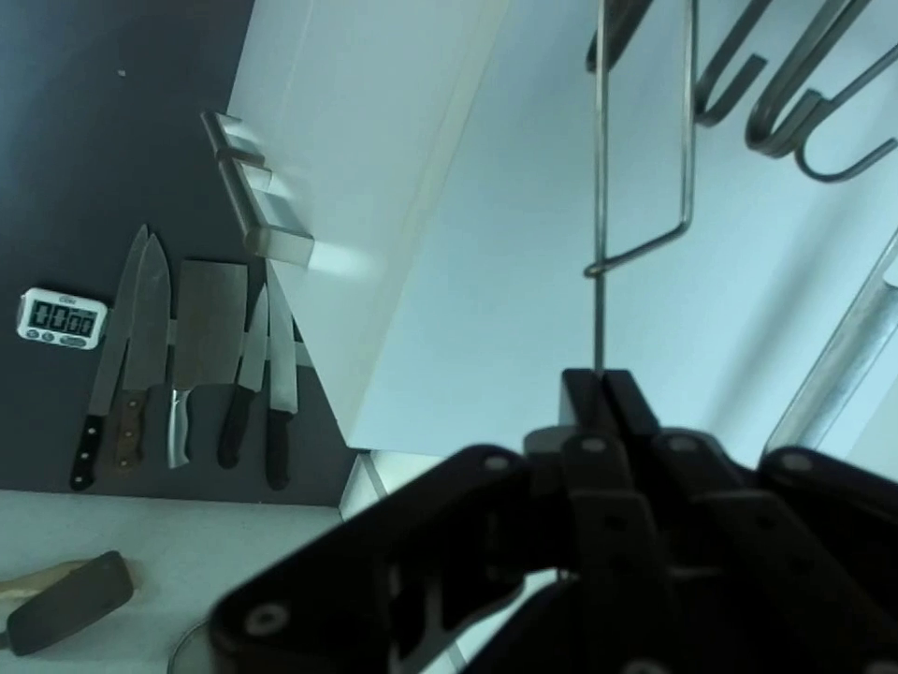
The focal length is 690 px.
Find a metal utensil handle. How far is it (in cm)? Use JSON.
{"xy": [876, 312], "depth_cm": 27.1}
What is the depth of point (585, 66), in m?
0.240
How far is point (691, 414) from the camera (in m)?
0.352
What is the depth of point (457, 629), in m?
0.114
